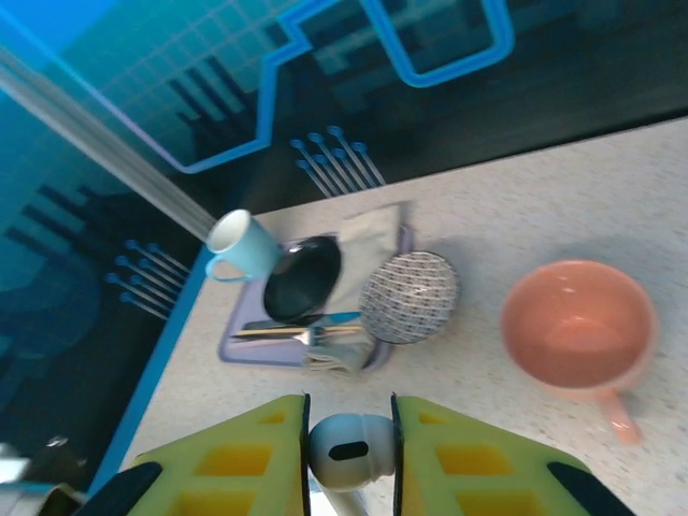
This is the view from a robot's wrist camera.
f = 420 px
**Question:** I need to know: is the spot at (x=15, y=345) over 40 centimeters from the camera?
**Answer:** Yes.

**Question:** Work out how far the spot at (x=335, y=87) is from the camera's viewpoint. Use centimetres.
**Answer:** 56.2

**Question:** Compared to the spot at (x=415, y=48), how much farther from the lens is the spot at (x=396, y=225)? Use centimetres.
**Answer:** 9.6

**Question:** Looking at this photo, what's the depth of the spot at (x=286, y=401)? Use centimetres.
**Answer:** 8.4

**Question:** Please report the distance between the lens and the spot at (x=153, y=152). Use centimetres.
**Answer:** 77.1

